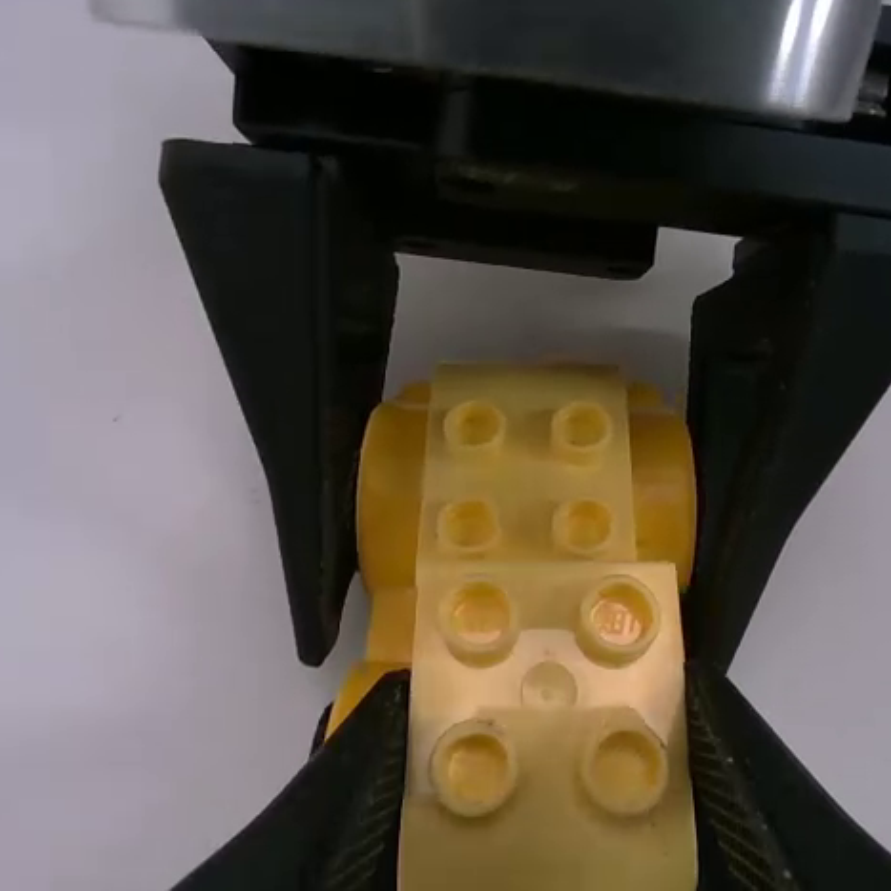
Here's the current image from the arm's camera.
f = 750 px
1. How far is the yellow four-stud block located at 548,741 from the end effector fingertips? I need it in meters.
0.011
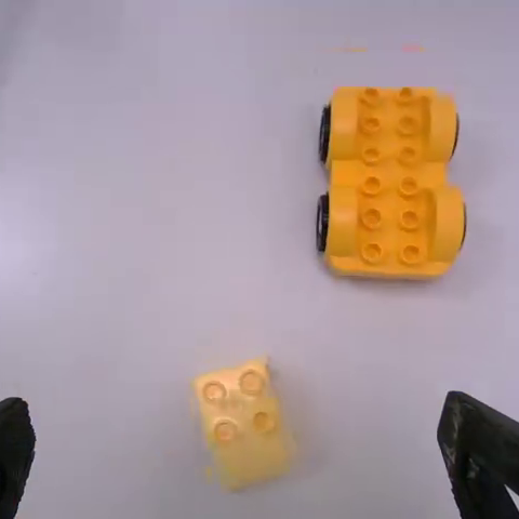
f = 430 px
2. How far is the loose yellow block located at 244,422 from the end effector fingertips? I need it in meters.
0.079
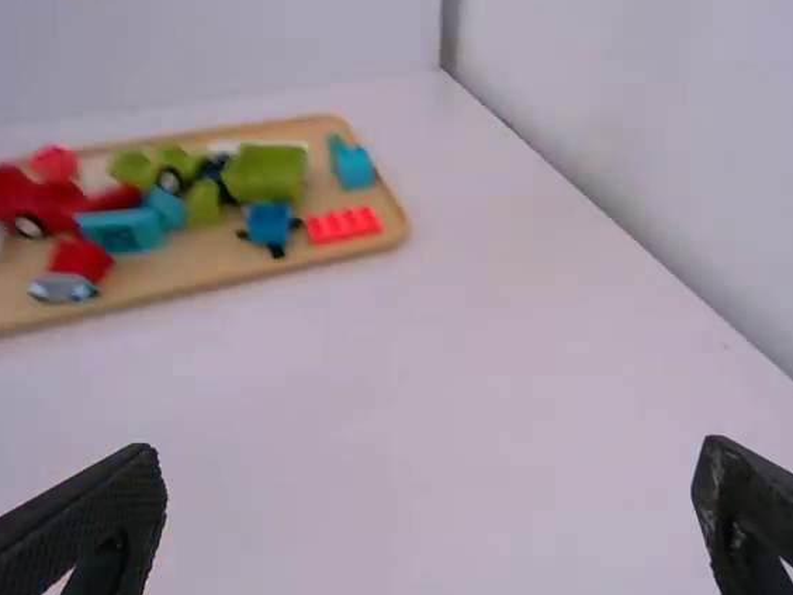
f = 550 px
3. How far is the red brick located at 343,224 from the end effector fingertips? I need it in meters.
0.414
